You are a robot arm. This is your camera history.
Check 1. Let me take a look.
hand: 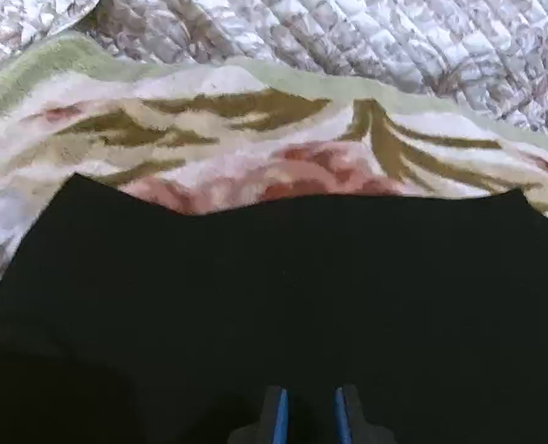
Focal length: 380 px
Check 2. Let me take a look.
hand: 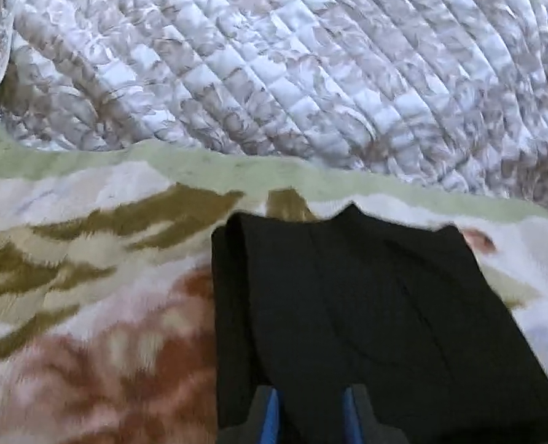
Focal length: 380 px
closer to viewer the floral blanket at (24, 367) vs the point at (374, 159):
The floral blanket at (24, 367)
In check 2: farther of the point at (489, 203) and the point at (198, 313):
The point at (489, 203)
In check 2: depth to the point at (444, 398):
15.6cm
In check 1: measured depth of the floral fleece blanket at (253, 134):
31.7cm
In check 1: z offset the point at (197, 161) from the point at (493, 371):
13.2cm
